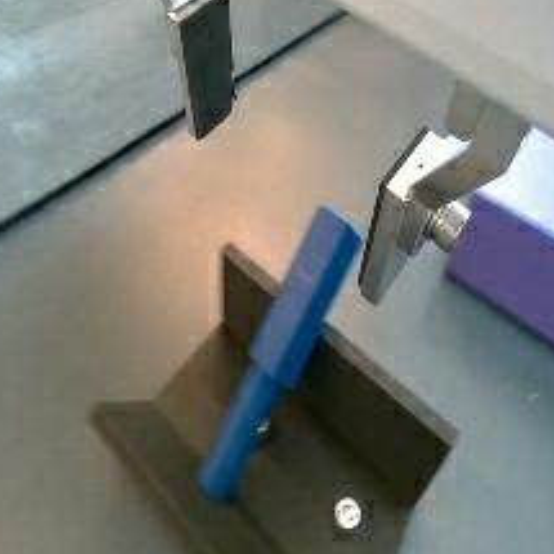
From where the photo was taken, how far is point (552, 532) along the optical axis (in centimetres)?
18.9

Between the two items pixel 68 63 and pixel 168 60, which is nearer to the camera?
pixel 68 63

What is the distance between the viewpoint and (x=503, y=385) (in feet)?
0.76

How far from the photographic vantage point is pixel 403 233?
11.1 cm

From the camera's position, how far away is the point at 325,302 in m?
0.16

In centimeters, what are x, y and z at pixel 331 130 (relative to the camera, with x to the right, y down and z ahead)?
(4.8, -9.9, 36.0)

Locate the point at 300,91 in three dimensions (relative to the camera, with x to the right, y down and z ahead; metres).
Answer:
(0.023, -0.136, 0.393)

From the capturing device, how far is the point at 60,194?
0.28 meters

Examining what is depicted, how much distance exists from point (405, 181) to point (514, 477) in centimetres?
15.6

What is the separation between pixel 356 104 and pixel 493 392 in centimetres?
24.1

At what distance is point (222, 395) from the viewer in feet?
0.66

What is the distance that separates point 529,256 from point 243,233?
17.4cm

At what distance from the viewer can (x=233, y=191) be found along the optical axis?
0.30 metres

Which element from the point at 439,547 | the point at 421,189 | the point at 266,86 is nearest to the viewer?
the point at 421,189

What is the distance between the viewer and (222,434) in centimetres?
16.5

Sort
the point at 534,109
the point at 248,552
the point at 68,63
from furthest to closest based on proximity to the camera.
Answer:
the point at 68,63 → the point at 248,552 → the point at 534,109

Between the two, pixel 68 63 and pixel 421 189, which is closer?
pixel 421 189

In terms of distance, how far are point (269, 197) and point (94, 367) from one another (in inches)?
5.98

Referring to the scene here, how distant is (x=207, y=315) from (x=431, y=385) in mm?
131

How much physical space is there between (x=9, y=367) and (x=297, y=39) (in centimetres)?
37.5

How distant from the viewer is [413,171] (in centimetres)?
10.8

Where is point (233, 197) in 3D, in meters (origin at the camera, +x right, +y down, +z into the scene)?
(-0.033, -0.045, 0.297)

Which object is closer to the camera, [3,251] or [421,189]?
[421,189]
